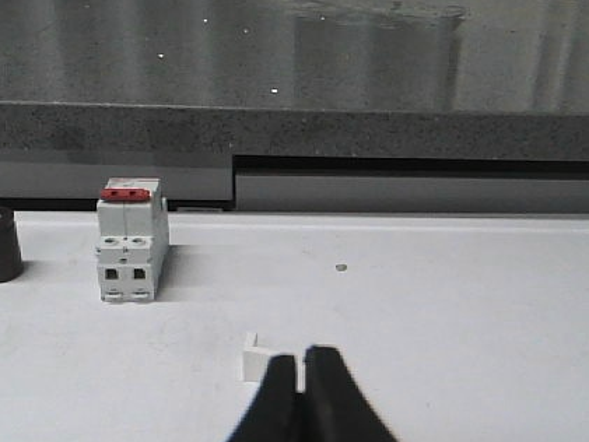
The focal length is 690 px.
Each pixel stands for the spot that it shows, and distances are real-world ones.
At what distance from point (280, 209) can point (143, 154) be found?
125 mm

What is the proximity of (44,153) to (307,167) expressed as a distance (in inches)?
8.53

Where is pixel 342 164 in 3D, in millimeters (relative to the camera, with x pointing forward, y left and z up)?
(594, -41, 49)

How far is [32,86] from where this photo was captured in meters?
0.567

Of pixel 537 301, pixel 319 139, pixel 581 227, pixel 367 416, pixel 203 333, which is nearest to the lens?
pixel 367 416

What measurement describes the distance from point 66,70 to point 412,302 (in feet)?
1.206

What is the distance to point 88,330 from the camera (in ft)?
1.434

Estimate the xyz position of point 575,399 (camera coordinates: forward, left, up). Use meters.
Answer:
(0.392, -0.159, -0.101)

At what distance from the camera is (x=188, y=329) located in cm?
44.2

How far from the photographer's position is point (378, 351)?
0.426 m

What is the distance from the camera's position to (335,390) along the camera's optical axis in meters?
0.096

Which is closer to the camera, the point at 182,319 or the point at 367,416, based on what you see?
the point at 367,416

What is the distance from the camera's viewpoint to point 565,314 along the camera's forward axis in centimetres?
46.8

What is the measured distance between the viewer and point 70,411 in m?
0.373

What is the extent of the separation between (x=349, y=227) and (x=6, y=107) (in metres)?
0.284

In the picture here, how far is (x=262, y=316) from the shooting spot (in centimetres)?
45.5

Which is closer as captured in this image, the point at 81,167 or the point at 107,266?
the point at 107,266

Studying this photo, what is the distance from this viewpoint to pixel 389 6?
96.3cm

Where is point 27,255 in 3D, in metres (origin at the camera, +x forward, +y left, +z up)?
(0.518, 0.199, -0.026)

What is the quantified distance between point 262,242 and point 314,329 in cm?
12.2

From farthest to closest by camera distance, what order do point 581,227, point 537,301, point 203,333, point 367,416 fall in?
point 581,227, point 537,301, point 203,333, point 367,416

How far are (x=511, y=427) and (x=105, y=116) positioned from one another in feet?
1.196
